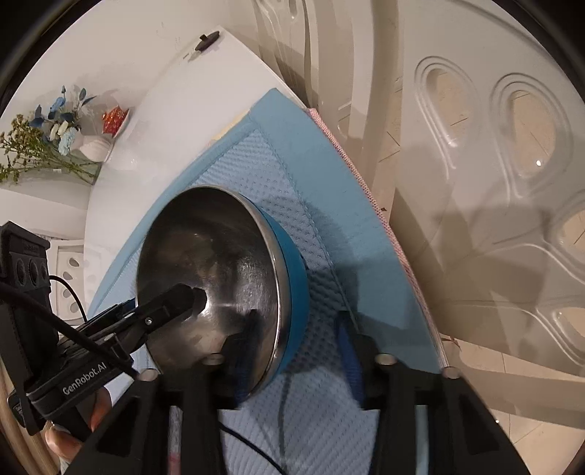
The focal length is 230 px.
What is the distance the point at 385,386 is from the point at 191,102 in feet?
1.167

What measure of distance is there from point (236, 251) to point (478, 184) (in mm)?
152

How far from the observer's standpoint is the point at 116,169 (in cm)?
37.8

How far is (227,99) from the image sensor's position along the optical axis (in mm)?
188

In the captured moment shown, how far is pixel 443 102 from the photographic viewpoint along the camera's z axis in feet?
0.277

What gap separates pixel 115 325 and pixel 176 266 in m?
0.057

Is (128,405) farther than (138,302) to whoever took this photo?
No

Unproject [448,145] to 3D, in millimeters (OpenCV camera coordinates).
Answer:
(95, -71, 103)

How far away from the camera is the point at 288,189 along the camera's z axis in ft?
0.433

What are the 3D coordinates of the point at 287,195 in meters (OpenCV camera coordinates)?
(-0.005, -0.039, 0.131)

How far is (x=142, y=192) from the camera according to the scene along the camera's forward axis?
24.8 cm

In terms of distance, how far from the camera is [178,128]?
0.230 meters

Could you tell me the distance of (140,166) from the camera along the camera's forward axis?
0.906 feet

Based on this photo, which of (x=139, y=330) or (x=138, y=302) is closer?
(x=139, y=330)

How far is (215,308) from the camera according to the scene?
0.138 metres

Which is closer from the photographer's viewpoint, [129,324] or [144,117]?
[129,324]

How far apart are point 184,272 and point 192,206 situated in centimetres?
4.7
